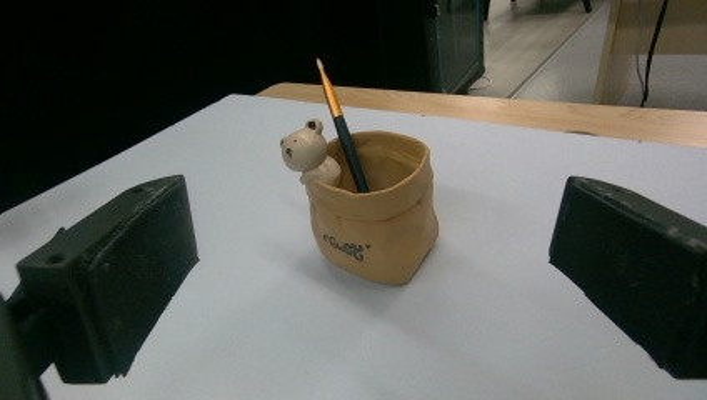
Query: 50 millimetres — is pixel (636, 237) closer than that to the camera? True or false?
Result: false
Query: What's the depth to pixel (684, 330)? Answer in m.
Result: The distance between the lens and pixel (684, 330) is 0.061 metres.
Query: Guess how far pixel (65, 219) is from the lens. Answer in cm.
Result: The range from the camera to pixel (65, 219) is 41.4 centimetres.
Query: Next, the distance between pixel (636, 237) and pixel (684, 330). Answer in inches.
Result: The vector from pixel (636, 237) to pixel (684, 330) has a length of 0.7 inches.
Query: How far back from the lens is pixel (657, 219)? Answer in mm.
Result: Along the camera's viewing axis, pixel (657, 219) is 68 millimetres out.
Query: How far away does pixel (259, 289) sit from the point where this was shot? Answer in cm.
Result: The distance between the lens and pixel (259, 289) is 26.0 centimetres.
